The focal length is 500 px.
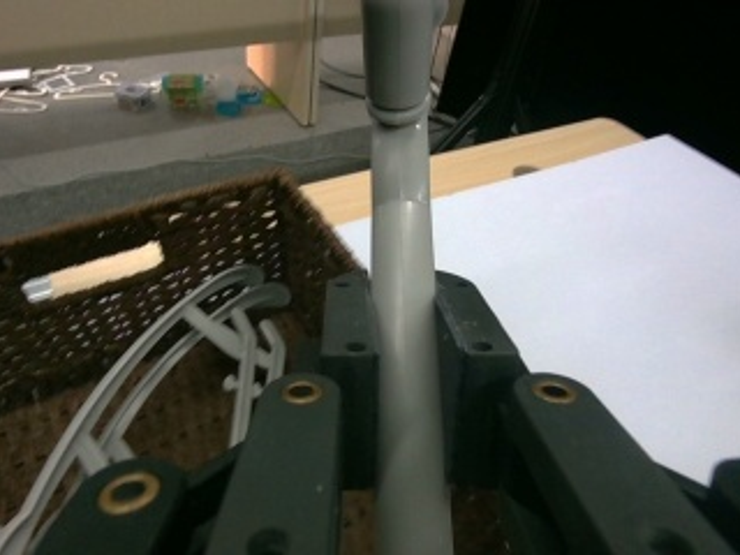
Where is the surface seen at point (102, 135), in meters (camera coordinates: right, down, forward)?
(-0.929, -0.495, 1.710)

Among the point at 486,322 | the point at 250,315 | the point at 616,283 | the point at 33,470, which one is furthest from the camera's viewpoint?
the point at 616,283

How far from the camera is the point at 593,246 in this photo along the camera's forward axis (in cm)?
52.4

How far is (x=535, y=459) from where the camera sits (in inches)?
2.49

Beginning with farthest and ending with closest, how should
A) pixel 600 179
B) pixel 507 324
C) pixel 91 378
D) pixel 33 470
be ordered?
pixel 600 179
pixel 507 324
pixel 91 378
pixel 33 470

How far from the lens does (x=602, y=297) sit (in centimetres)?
47.1

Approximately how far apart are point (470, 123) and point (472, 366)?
1.687 meters

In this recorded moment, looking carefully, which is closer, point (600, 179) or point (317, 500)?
point (317, 500)

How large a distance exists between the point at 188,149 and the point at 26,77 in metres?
0.792

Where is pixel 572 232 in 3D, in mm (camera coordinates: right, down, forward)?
(214, -48, 536)

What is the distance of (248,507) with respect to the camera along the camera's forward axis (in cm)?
5.1

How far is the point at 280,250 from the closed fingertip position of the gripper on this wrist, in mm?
274

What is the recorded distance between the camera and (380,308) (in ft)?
0.330

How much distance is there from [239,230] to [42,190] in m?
1.453

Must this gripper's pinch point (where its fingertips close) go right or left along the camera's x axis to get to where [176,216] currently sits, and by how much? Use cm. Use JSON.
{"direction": "left", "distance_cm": 12.7}

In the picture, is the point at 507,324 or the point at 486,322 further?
the point at 507,324

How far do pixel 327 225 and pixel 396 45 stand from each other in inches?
8.13

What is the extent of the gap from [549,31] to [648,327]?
48.56 inches

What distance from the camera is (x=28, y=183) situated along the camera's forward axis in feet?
4.867

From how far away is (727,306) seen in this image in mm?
484

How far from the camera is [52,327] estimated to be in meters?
0.308

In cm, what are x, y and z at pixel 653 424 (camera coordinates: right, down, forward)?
(21.3, 11.0, 38.1)

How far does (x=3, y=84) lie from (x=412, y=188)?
7.720 ft

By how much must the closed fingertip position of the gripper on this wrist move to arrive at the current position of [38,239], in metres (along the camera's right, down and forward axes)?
(-0.189, -0.028, 0.155)

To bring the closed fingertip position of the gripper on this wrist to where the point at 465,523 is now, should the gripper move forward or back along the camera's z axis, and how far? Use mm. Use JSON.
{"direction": "forward", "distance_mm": 131}

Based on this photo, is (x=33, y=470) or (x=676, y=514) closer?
(x=676, y=514)

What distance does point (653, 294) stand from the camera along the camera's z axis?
19.03 inches
